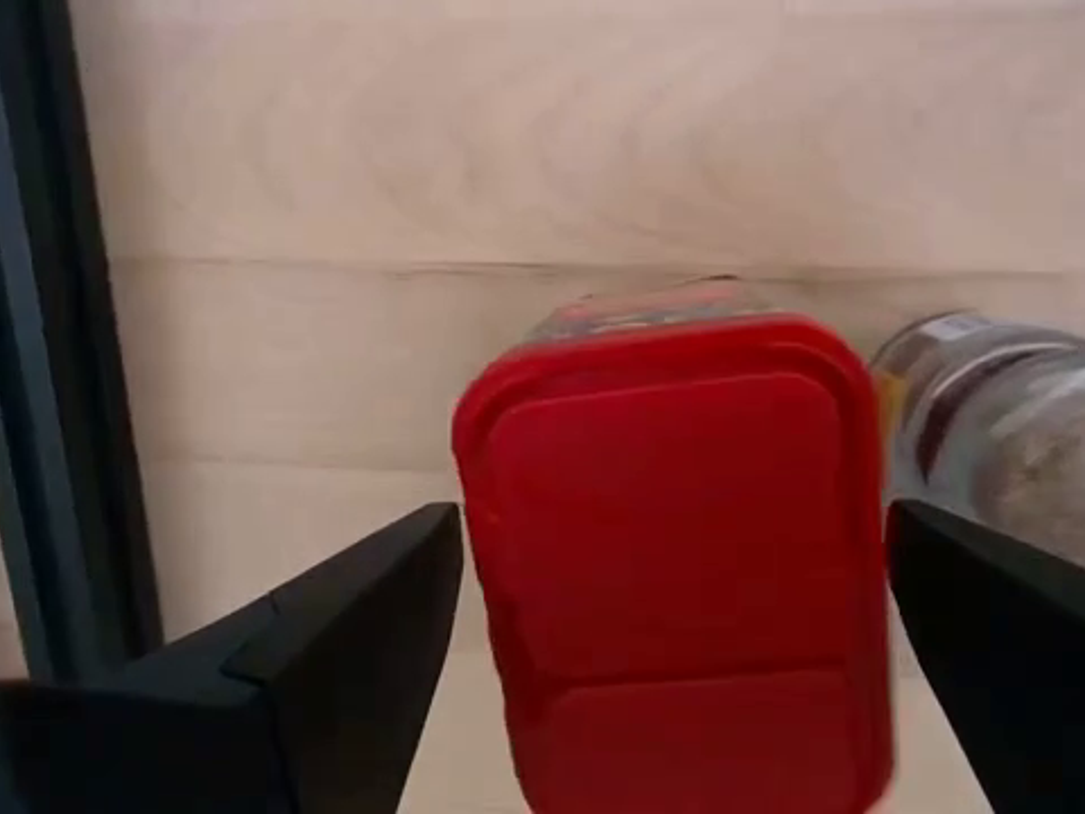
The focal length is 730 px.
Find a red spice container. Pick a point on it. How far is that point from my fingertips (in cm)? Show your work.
Where the fingertips would meet: pixel (666, 542), depth ≈ 11.0 cm
Red spice container: pixel (665, 433), depth ≈ 7.5 cm
Ahead = object depth - fingertip depth = 7.5 - 11.0 = -3.5 cm
Right of the fingertips ≈ -0.3 cm
Down from the fingertips ≈ -1.7 cm
Distance = √(ahead² + right² + down²) = √((-3.5)² + (-0.3)² + (-1.7)²) = 3.9 cm
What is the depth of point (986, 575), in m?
0.081
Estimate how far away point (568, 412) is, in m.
0.075
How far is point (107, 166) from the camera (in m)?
0.157
